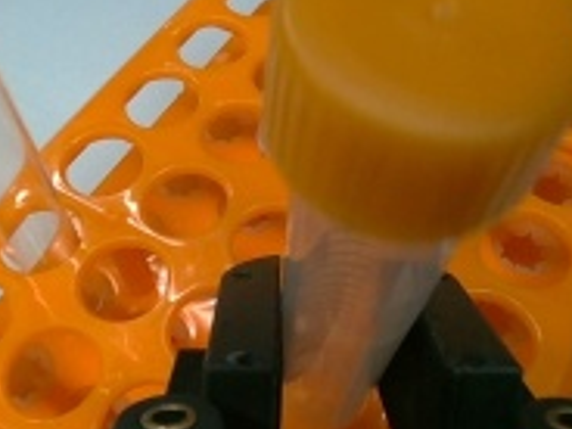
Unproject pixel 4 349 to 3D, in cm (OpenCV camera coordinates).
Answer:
(-5.4, 2.6, 12.5)

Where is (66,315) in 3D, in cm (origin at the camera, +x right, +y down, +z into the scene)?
(-4.3, 2.0, 12.9)

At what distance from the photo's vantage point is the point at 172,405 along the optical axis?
69 millimetres

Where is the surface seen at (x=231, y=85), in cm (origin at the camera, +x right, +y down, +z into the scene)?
(-1.3, -3.1, 16.6)

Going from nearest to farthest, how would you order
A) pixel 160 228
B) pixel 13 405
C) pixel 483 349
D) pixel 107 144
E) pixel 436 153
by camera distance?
pixel 436 153, pixel 483 349, pixel 13 405, pixel 160 228, pixel 107 144

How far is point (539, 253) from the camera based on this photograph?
139 mm

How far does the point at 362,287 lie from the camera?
62 millimetres

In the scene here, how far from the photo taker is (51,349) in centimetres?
12.7

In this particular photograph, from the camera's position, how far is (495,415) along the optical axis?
7.1 centimetres

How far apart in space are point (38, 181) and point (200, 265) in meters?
0.035

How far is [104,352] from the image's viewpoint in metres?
0.125

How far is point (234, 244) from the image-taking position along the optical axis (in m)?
0.140

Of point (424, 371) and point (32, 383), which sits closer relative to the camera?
point (424, 371)

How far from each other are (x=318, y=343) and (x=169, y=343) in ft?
0.194

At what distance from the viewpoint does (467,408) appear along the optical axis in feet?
0.230

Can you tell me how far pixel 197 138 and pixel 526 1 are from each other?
11.8 centimetres

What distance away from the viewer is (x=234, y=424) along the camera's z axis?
7.1cm

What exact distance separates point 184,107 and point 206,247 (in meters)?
0.043

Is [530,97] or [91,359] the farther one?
[91,359]

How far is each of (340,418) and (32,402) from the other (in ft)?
0.205

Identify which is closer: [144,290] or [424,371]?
[424,371]

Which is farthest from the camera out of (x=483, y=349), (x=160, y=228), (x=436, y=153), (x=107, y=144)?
(x=107, y=144)

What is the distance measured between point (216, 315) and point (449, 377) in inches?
1.14
